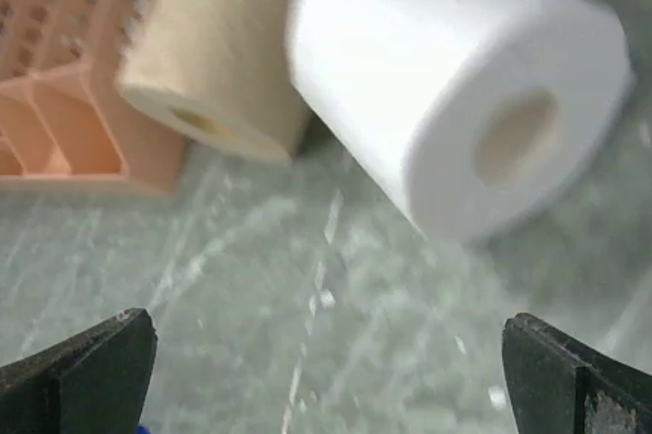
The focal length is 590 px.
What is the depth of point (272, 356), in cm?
34.4
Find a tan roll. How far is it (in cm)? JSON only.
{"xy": [206, 63], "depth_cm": 30.0}
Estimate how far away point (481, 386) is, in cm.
26.6
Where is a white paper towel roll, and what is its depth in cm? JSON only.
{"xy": [468, 78], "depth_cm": 18.5}
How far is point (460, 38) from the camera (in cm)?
18.6
